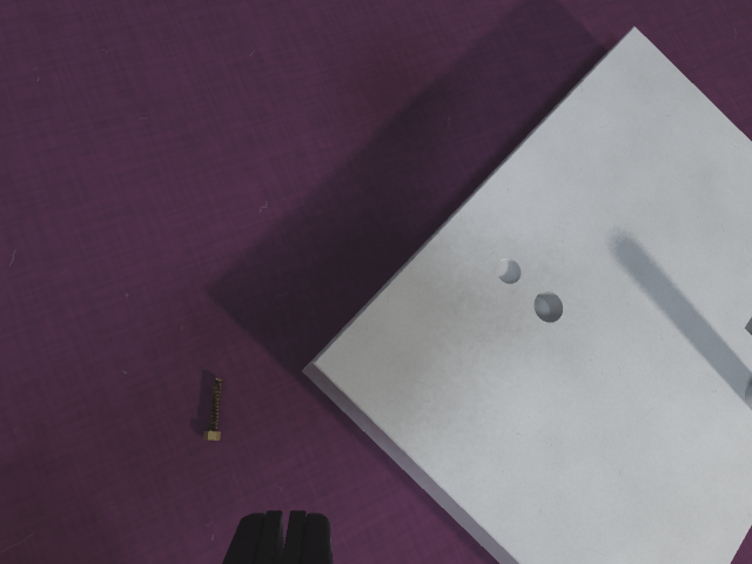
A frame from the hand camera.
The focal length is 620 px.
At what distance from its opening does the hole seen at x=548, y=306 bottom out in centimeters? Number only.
1
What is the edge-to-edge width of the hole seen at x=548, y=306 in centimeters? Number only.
1
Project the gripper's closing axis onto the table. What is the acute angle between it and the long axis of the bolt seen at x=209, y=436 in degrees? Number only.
88
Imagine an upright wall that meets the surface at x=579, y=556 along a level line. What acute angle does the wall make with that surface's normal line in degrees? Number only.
0
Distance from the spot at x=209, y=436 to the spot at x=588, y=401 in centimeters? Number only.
13
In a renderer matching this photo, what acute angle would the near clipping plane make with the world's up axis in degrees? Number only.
70
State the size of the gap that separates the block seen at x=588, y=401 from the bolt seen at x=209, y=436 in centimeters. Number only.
3
